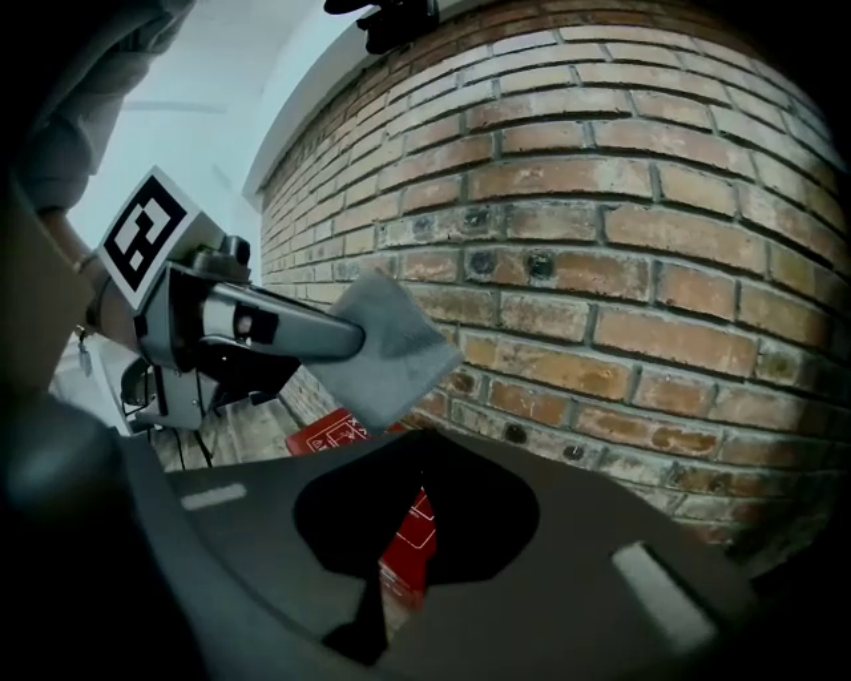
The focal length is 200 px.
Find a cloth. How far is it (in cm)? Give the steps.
Position in the image: (403, 358)
Endpoints: (332, 395), (420, 309)
Size in the image = √((420 - 332)² + (395 - 309)²) = 123 px
Actual size ≈ 9.4 cm
Depth = focal length × actual size / size in the image = 200 × 9.4 / 123 = 15.3 cm
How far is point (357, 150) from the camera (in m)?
0.370
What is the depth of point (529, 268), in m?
0.226
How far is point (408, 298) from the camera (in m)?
0.157
